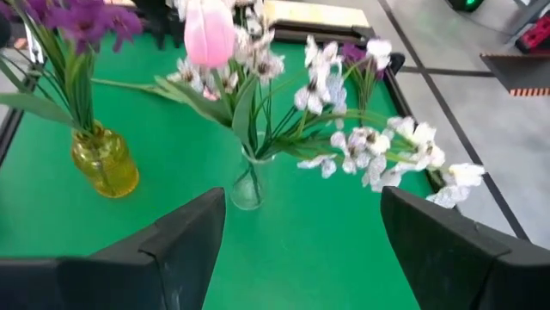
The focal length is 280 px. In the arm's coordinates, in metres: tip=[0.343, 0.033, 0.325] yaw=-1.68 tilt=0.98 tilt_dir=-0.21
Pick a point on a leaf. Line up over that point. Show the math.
Leaf: at (40, 107)
Going straight down, the gripper lands at: (243, 306)
Error right in the picture: about -0.197 m
Error up in the picture: about 0.121 m
Picture right, in the arm's axes = (cos(yaw), sin(yaw)) = (cos(-1.68), sin(-1.68)) = (-0.109, -0.994)
Picture up, in the arm's axes = (-sin(yaw), cos(yaw)) = (0.994, -0.109)
Move = error right * picture right + error up * picture up = -0.197 * (-0.109, -0.994) + 0.121 * (0.994, -0.109) = (0.142, 0.183) m
Goal = tip + move = (0.343, 0.033) + (0.142, 0.183) = (0.485, 0.216) m
Distance to move = sqrt(0.142^2 + 0.183^2) = 0.232 m
Lined up before moving (within 0.02 m)? 0.232 >= 0.02, so no
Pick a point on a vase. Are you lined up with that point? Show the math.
Vase: at (100, 151)
Going straight down, the gripper lands at: (243, 306)
Error right in the picture: about -0.196 m
Error up in the picture: about 0.152 m
Picture right, in the arm's axes = (cos(yaw), sin(yaw)) = (cos(-1.68), sin(-1.68)) = (-0.109, -0.994)
Picture up, in the arm's axes = (-sin(yaw), cos(yaw)) = (0.994, -0.109)
Move = error right * picture right + error up * picture up = -0.196 * (-0.109, -0.994) + 0.152 * (0.994, -0.109) = (0.172, 0.178) m
Goal = tip + move = (0.343, 0.033) + (0.172, 0.178) = (0.515, 0.211) m
Distance to move = sqrt(0.172^2 + 0.178^2) = 0.248 m
Lined up (within 0.02 m)? 0.248 >= 0.02, so no
